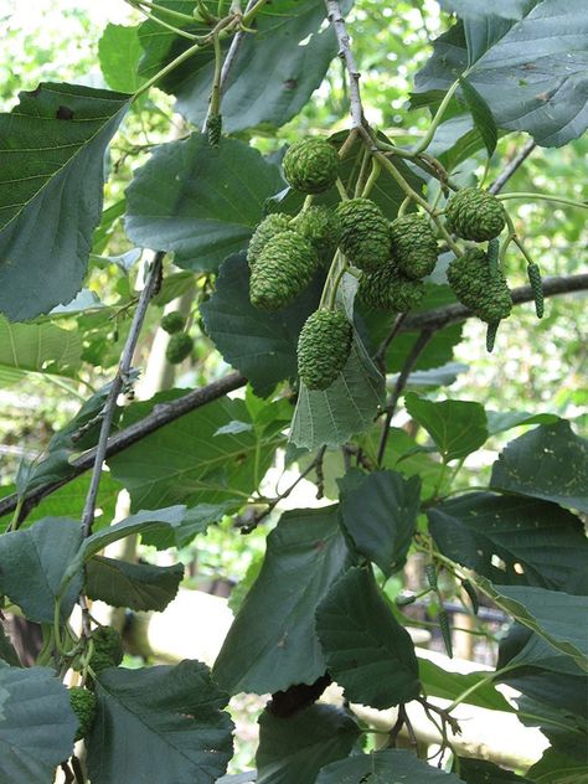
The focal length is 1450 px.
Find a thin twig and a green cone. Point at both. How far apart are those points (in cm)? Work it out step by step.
Thin twig: pixel (117, 390), depth ≈ 44.0 cm
Green cone: pixel (324, 347), depth ≈ 36.9 cm
Gap across the image ≈ 6.2 cm
Depth gap = 44.0 − 36.9 = 7.1 cm
Total distance = √(gap across the image² + depth gap²) = √(6.2² + 7.1²) = 9.4 cm
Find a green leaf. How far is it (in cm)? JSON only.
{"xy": [285, 605], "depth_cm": 45.8}
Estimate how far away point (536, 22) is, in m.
0.411
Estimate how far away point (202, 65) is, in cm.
51.6
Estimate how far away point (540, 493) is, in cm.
48.3
